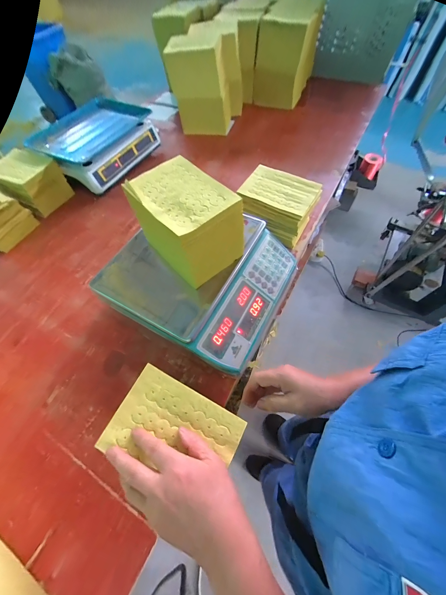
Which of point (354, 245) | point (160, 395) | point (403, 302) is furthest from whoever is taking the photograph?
point (354, 245)

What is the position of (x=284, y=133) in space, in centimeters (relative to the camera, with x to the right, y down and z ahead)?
(26.0, -69.5, 97.9)

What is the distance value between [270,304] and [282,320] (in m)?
0.990

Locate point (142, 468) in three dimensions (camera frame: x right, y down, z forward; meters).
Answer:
(-0.089, 0.190, 0.256)

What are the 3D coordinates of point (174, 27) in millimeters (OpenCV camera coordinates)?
(-163, -902, 772)

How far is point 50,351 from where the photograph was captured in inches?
18.60

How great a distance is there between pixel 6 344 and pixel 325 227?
1.815 meters

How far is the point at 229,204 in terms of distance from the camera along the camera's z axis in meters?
0.337

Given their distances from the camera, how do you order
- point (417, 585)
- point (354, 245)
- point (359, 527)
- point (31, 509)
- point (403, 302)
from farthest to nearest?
point (354, 245), point (403, 302), point (31, 509), point (359, 527), point (417, 585)

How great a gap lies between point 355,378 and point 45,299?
2.106 feet

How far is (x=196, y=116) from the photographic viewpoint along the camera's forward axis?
2.627 feet

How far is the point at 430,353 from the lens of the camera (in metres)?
0.220

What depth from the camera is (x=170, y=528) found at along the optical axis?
22.8 cm

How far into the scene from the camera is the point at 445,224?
0.743 meters

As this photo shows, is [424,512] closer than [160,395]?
Yes

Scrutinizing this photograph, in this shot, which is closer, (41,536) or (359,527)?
(359,527)

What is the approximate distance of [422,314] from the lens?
3.663 feet

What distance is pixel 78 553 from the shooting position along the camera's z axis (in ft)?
1.072

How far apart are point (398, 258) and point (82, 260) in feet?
4.576

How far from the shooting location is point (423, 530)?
0.468ft

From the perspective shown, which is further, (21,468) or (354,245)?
(354,245)

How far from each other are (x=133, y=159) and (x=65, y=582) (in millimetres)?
918

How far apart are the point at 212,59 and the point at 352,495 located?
94.0 cm
